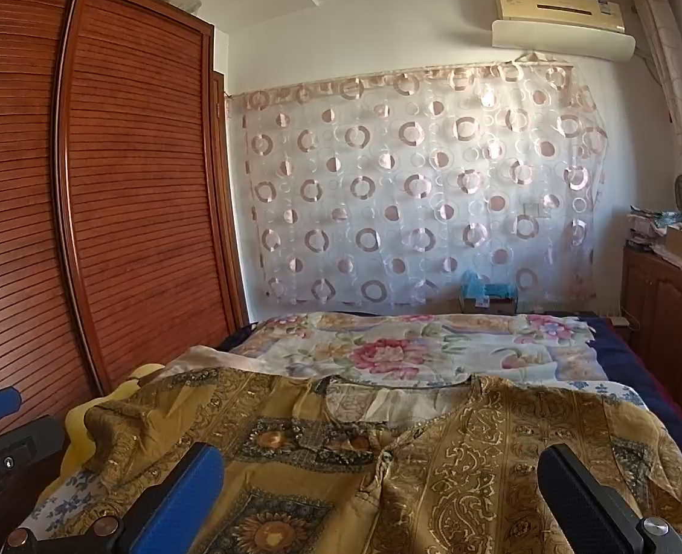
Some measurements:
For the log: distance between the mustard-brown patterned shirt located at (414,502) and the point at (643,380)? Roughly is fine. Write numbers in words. Eighty-eight centimetres.
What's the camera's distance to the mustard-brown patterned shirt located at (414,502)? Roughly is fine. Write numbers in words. Twenty-two centimetres.
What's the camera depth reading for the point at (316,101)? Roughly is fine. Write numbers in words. Two hundred four centimetres.
